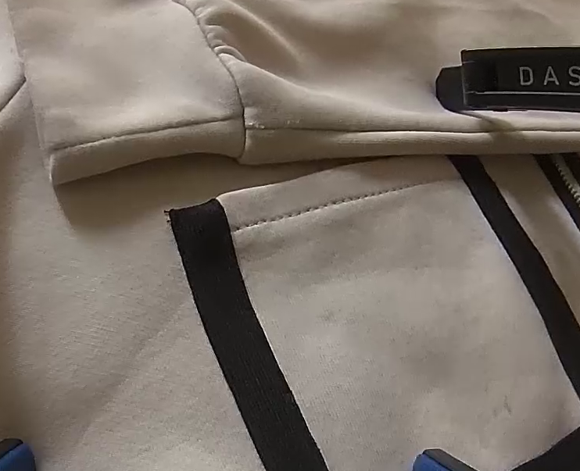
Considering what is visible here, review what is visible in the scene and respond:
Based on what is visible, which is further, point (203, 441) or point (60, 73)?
point (60, 73)

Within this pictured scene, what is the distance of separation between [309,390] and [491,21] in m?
0.22

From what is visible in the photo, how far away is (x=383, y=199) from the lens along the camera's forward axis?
0.19 m

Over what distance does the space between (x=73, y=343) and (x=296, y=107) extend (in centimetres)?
10.2

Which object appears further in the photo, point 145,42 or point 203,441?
point 145,42

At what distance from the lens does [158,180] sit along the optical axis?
17.8cm

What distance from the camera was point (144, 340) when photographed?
15.0cm

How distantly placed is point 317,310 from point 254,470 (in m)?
0.05

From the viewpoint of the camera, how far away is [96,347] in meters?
0.14

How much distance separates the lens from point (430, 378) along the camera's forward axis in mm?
166

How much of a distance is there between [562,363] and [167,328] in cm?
12.8

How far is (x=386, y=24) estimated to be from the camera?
9.68 inches

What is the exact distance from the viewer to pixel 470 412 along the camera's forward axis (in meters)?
0.16

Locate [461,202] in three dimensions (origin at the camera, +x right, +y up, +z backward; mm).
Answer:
(61, 13, -204)

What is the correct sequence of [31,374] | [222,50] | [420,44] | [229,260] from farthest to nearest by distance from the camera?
[420,44], [222,50], [229,260], [31,374]

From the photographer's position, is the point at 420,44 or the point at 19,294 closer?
the point at 19,294

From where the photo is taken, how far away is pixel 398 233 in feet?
0.62

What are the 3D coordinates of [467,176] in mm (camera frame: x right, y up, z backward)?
(66, 23, -211)

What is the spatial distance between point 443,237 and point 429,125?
4.4cm

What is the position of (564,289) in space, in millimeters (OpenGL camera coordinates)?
(100, -16, -196)

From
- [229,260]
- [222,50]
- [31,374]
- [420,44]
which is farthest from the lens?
[420,44]

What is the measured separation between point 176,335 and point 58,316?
0.107ft

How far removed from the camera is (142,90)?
17.8 cm
